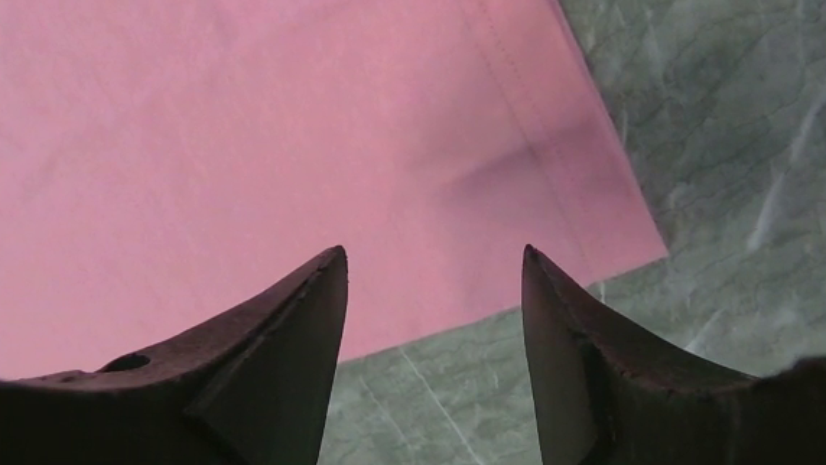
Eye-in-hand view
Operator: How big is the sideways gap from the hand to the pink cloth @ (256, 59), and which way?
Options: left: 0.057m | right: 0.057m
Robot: left: 0.057m
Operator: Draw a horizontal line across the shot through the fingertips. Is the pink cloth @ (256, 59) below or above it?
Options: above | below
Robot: above
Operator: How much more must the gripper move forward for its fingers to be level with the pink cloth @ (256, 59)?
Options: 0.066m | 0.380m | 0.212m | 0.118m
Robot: 0.066m
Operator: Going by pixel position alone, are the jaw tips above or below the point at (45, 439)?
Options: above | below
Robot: above
